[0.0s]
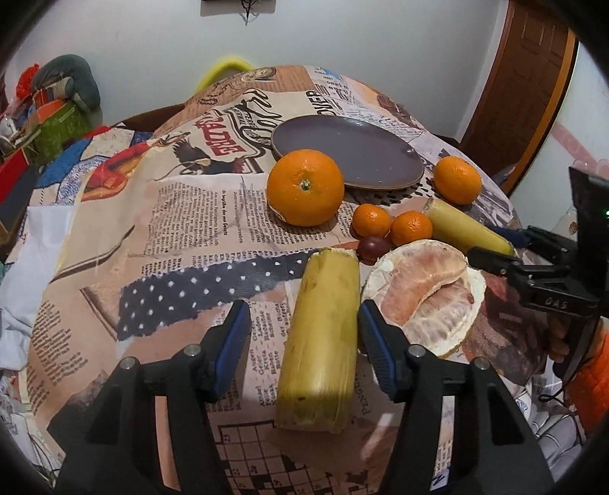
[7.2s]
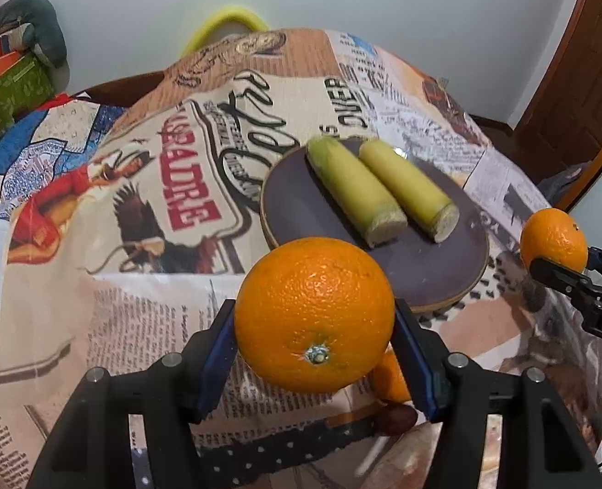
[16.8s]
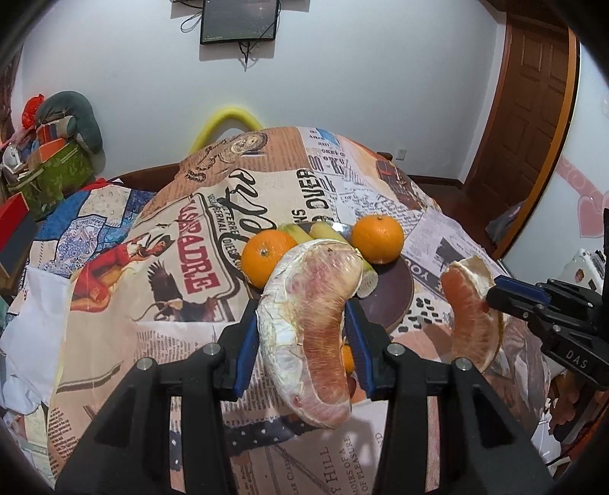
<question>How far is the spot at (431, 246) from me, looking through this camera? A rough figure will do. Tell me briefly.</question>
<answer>Approximately 34 cm.</answer>
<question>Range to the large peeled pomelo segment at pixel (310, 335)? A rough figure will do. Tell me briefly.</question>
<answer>Approximately 10 cm.</answer>
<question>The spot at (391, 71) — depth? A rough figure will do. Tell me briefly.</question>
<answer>That's 115 cm.</answer>
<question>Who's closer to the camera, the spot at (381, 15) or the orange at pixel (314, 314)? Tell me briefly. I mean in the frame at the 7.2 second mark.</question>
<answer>The orange at pixel (314, 314) is nearer the lens.</answer>
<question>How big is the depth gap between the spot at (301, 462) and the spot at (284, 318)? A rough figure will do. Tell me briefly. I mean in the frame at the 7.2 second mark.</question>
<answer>Just about 3 cm.</answer>
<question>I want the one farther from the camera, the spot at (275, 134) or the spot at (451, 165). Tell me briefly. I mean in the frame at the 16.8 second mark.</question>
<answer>the spot at (451, 165)</answer>
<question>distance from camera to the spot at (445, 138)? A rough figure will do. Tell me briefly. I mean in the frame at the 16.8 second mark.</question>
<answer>161 cm, roughly.</answer>
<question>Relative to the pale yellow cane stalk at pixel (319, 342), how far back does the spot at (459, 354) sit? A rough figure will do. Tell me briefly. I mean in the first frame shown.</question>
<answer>Roughly 2 cm farther from the camera.</answer>
